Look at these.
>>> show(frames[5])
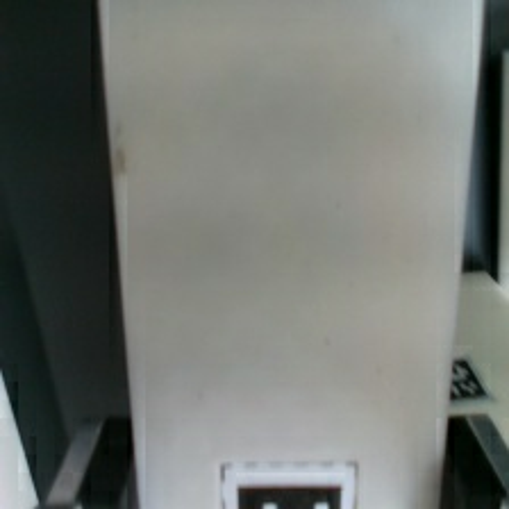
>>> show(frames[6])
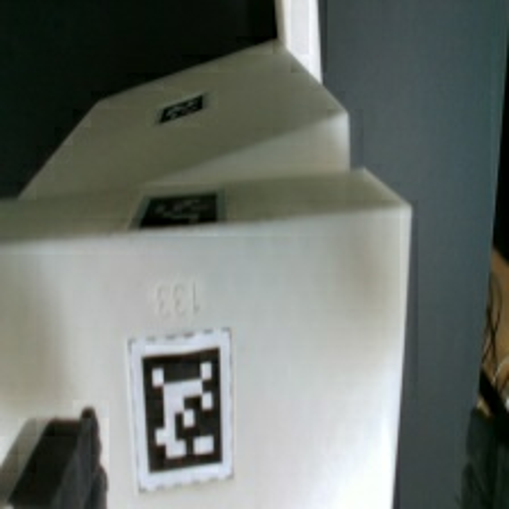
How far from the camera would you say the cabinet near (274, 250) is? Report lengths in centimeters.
9.1 centimeters

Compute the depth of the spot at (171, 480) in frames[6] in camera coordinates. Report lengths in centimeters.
10.1 centimeters

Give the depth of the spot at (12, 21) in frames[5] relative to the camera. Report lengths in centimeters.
21.1 centimeters

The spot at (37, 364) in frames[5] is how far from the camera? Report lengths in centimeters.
25.6 centimeters

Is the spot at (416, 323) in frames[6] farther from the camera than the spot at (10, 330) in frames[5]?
Yes

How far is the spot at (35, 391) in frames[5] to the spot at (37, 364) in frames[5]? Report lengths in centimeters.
1.3 centimeters

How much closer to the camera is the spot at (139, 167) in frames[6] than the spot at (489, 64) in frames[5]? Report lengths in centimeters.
9.4 centimeters

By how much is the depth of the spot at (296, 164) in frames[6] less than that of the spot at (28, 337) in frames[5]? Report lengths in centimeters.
13.2 centimeters

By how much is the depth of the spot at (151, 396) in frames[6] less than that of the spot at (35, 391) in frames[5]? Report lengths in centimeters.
16.4 centimeters

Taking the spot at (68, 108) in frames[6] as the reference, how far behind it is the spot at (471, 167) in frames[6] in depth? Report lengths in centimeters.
4.8 centimeters

